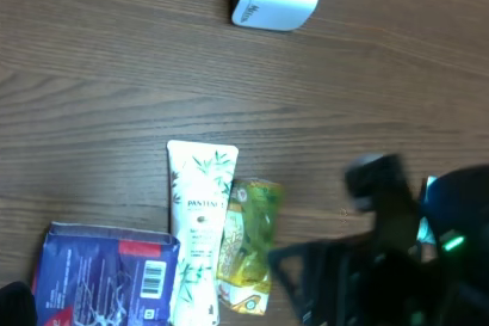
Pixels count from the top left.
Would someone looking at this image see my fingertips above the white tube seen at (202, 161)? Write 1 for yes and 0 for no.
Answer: 0
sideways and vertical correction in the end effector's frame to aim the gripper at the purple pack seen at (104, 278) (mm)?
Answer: left by 110 mm, then down by 161 mm
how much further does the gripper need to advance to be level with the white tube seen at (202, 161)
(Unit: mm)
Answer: 302 mm
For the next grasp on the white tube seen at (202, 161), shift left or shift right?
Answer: left
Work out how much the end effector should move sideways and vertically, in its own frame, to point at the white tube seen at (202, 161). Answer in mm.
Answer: left by 32 mm, then down by 103 mm
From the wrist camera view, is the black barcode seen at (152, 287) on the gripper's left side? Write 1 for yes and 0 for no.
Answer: 1
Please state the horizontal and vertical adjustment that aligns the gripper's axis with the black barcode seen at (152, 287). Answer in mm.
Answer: left by 72 mm, then down by 177 mm
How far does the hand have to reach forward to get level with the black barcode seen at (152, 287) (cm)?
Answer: 19.5 cm
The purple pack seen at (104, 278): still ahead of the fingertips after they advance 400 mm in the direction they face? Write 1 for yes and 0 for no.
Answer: 0
